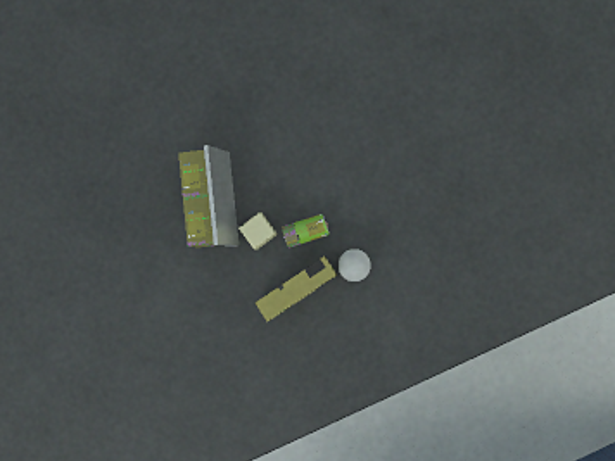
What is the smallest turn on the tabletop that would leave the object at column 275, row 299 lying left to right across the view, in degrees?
about 33 deg
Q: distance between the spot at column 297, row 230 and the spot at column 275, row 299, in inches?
about 3.3 inches
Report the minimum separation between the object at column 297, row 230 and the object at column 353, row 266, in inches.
about 1.1 inches
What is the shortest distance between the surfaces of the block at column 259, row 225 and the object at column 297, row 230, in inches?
about 0.3 inches
